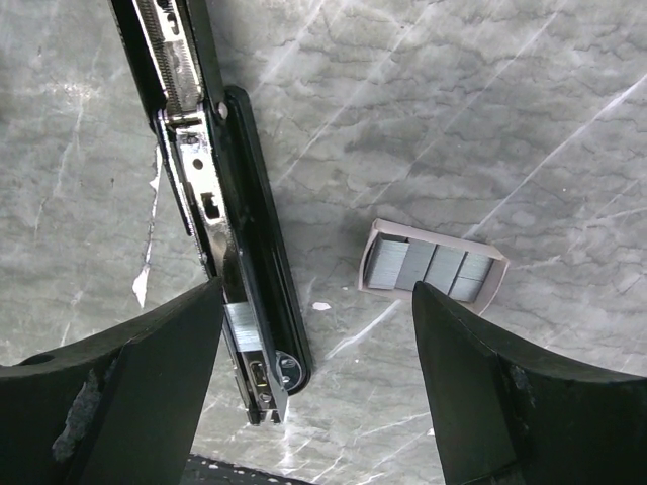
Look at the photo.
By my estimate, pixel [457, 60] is fourteen centimetres from the camera.
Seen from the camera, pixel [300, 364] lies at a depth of twenty centimetres.
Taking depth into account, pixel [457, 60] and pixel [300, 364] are fifteen centimetres apart.
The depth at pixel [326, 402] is twenty-two centimetres.
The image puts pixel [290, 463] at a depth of twenty-five centimetres.
